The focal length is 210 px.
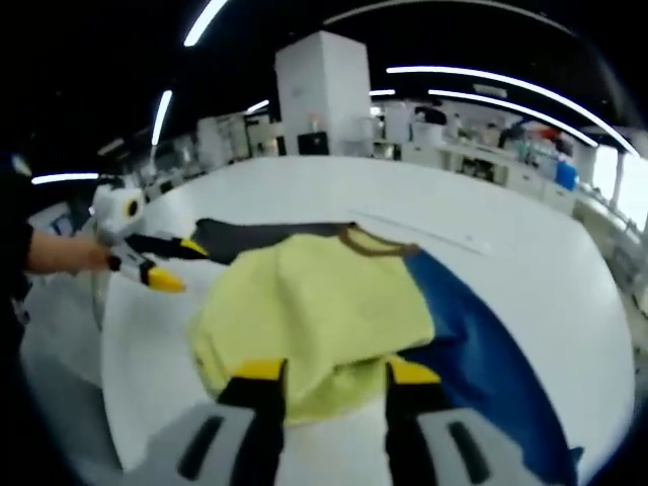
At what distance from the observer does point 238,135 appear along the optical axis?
4.813 meters

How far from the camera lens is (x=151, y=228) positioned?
0.571 metres

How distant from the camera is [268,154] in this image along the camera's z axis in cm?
512.7

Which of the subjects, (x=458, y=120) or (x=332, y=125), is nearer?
(x=332, y=125)

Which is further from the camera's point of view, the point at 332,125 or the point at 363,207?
the point at 332,125

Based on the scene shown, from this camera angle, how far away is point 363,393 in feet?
0.499

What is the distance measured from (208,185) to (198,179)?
49.1 cm

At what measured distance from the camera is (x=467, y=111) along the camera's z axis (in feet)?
12.956

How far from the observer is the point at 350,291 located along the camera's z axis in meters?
0.252

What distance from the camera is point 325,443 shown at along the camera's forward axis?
0.119 m

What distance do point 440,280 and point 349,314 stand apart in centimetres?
12.6

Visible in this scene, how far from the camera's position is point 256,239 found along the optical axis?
1.241 ft

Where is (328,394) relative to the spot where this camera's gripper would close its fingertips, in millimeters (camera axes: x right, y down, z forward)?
(-14, 55, 26)

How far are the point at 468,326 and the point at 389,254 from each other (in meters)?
0.152

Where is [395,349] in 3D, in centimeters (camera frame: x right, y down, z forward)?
(5.6, 7.8, 17.3)

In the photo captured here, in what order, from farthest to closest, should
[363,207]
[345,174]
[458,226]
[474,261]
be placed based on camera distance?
1. [345,174]
2. [363,207]
3. [458,226]
4. [474,261]

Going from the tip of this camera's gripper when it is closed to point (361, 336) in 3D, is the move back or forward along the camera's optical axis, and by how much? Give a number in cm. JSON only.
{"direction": "forward", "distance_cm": 6.7}

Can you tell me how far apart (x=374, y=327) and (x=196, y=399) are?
195 mm

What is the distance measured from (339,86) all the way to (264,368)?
10.199 ft

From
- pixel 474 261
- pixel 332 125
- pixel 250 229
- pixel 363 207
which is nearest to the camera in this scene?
pixel 474 261

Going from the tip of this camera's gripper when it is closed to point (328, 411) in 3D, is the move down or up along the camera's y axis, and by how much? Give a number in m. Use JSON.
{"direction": "down", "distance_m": 0.065}

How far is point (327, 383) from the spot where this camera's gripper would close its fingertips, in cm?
6.1

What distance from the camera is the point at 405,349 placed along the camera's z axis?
6.92 inches

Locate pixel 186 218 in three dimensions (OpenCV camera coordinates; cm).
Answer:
(-47.4, -14.4, 56.6)

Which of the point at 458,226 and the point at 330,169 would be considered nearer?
the point at 458,226

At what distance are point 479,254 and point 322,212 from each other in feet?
1.081

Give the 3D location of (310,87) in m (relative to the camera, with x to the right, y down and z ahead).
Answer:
(-0.290, -2.312, 2.099)
